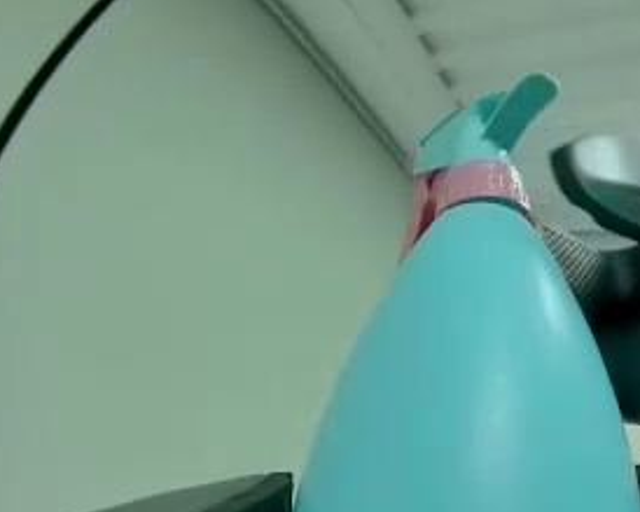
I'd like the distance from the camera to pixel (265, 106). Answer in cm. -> Roughly 133.3 centimetres.
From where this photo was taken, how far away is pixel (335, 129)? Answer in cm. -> Around 161.3 centimetres.
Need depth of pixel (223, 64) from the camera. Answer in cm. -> The depth is 120.7 centimetres.
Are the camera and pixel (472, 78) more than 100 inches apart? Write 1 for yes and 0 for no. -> 0
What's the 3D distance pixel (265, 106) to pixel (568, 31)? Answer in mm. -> Around 1372 millimetres.
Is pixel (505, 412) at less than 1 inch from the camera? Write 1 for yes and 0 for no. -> 0
